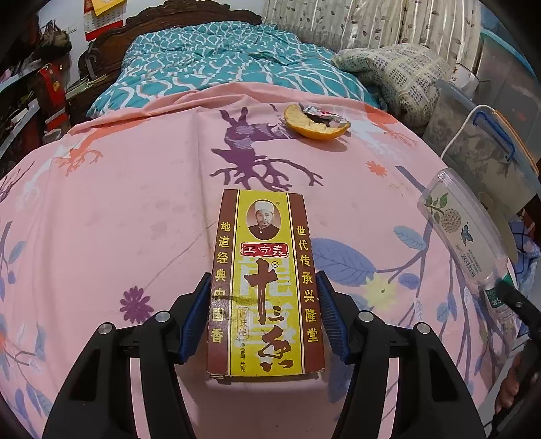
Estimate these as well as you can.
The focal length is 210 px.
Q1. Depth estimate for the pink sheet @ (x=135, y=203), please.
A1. about 0.163 metres

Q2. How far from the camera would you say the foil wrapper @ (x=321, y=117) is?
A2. about 0.303 metres

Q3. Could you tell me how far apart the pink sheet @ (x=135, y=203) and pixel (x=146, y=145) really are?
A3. about 0.111 metres

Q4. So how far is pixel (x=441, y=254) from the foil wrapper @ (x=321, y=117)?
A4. about 0.274 metres

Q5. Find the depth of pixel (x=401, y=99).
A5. about 0.444 metres

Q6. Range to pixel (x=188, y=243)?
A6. about 0.145 metres

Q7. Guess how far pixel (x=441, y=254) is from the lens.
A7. about 0.166 metres

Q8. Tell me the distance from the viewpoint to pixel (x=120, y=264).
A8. about 0.126 metres

